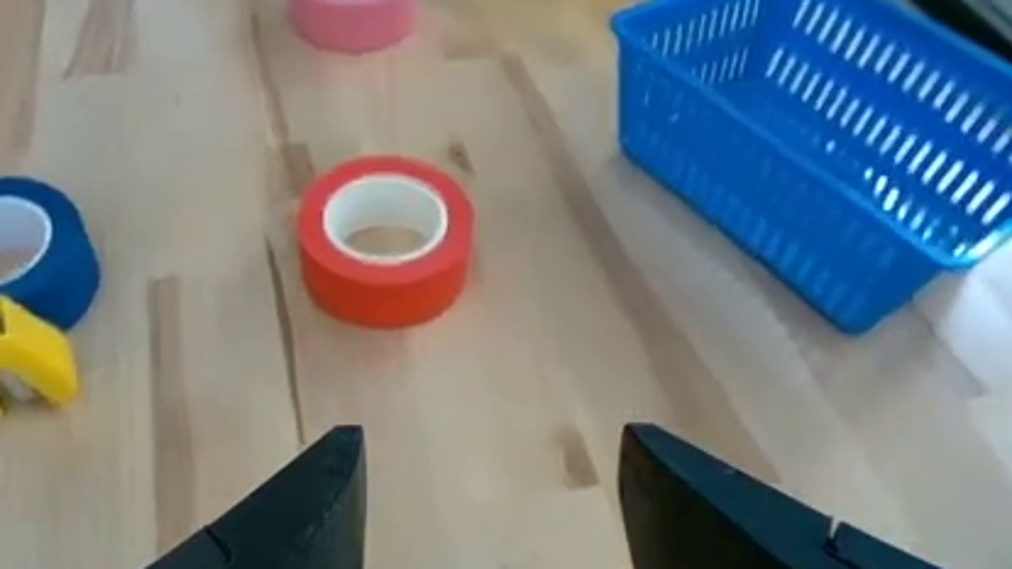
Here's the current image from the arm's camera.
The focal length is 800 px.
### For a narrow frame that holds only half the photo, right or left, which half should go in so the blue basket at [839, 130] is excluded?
left

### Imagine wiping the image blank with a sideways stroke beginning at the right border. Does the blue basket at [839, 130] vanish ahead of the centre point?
yes

